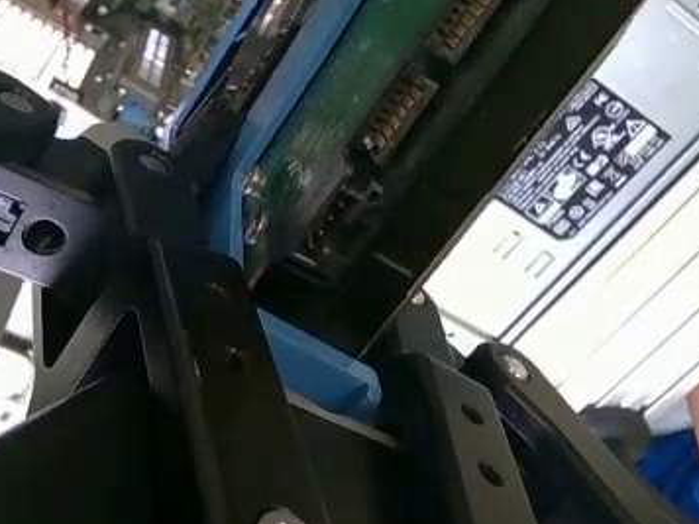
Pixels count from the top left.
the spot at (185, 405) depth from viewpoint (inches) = 3
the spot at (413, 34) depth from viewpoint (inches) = 4
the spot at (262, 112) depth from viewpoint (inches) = 5
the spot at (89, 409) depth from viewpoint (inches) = 3
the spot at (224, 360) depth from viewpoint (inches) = 3
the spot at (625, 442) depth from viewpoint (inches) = 26
